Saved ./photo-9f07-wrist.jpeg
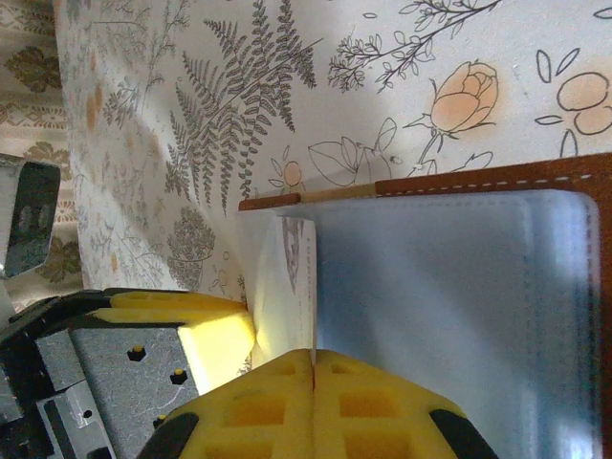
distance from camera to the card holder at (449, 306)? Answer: Somewhere near 90 millimetres.
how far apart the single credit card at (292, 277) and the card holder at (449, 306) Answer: Somewhere around 55 millimetres.
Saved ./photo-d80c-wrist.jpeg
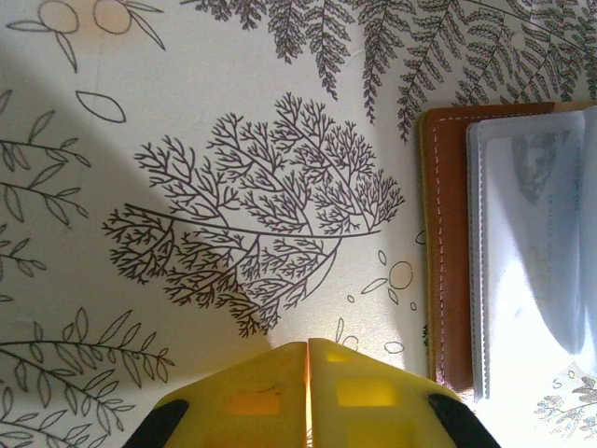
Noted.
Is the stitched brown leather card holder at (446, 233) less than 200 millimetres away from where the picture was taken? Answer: yes
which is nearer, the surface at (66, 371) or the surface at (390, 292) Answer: The surface at (66, 371) is the nearer one.
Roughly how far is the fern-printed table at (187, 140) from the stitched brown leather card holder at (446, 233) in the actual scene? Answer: 78 millimetres
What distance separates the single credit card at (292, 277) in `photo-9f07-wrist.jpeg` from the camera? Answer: 129 millimetres or so.
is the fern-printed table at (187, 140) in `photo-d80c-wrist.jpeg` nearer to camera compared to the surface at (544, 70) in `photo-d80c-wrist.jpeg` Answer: yes
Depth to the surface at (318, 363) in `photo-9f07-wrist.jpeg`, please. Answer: 82 millimetres from the camera.
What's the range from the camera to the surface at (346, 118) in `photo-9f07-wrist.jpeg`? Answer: 127 millimetres, roughly.
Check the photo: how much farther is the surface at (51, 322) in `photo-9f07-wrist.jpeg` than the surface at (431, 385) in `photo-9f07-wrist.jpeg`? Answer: I'd say 51 millimetres.
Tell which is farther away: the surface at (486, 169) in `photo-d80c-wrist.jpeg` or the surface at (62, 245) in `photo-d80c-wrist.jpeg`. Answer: The surface at (486, 169) in `photo-d80c-wrist.jpeg`, by depth.
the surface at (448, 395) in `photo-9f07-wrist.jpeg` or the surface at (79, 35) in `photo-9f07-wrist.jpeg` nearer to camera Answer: The surface at (448, 395) in `photo-9f07-wrist.jpeg` sits closer.
